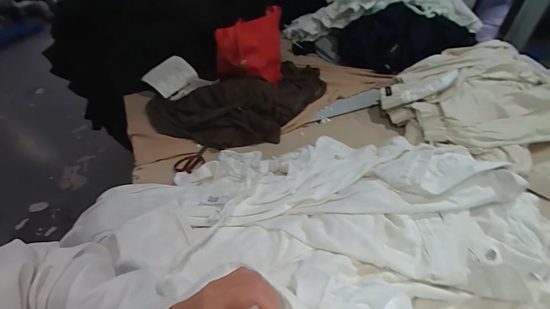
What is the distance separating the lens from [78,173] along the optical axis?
189.9cm

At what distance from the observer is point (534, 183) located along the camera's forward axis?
731 mm

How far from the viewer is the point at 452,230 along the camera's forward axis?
46.0 centimetres

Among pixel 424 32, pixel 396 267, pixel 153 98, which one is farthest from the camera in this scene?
pixel 424 32

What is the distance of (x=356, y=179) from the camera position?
0.580m

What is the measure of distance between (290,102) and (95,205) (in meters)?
0.720

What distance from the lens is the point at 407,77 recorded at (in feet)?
3.316

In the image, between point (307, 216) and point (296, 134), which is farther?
point (296, 134)

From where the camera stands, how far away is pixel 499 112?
2.902 ft

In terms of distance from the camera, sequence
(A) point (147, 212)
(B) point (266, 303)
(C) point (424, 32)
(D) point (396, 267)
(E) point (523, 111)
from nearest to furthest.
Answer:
1. (B) point (266, 303)
2. (D) point (396, 267)
3. (A) point (147, 212)
4. (E) point (523, 111)
5. (C) point (424, 32)

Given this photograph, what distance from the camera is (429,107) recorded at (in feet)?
2.932

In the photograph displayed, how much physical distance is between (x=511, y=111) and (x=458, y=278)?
2.459ft

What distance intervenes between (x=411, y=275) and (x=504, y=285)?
0.137m

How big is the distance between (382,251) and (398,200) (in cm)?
10.2

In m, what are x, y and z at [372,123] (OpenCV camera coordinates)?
(0.378, -0.121, 1.036)

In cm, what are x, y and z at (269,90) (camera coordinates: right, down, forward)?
(-2.2, -25.8, 107.3)

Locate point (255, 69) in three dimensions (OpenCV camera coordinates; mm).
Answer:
(-81, -356, 1117)

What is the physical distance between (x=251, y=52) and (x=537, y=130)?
3.282 ft

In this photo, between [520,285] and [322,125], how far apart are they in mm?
699

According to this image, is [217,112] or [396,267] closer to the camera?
[396,267]

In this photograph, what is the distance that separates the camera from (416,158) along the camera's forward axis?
0.516 m

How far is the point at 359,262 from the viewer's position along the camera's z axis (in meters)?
0.441

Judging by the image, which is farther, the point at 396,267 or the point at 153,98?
the point at 153,98
